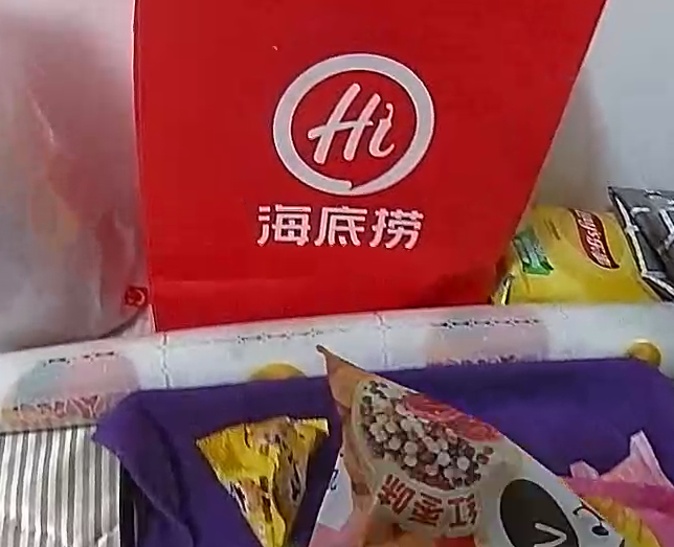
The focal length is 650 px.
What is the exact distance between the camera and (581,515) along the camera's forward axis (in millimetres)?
92

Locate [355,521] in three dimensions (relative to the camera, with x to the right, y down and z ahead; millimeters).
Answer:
(2, 37, 92)

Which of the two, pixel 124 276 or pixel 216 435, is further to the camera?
pixel 124 276

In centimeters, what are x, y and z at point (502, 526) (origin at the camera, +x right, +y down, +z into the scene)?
(2.5, 3.8, 8.9)

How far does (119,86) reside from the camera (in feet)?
1.314

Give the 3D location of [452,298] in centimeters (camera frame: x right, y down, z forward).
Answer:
(7.6, 1.6, 42.0)

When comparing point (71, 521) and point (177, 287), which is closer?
point (71, 521)

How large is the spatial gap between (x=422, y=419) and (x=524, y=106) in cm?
27.8

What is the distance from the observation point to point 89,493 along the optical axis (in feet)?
1.046

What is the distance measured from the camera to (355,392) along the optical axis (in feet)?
0.326

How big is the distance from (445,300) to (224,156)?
0.572 feet

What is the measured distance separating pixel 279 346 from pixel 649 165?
383mm

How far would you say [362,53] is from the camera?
0.310 meters

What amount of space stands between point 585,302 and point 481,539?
0.365 metres

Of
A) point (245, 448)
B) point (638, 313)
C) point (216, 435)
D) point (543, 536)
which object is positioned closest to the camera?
point (543, 536)

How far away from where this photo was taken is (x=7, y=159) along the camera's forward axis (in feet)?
0.995

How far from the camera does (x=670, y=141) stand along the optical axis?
51.6cm

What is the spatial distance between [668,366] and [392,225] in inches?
8.68

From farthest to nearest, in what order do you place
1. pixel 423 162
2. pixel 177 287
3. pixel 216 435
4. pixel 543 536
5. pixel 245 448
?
pixel 177 287
pixel 423 162
pixel 216 435
pixel 245 448
pixel 543 536

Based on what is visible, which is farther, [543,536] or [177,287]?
[177,287]

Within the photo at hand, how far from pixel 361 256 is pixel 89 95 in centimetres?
21.3

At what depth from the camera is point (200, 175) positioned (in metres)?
0.341

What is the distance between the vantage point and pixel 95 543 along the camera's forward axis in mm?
297
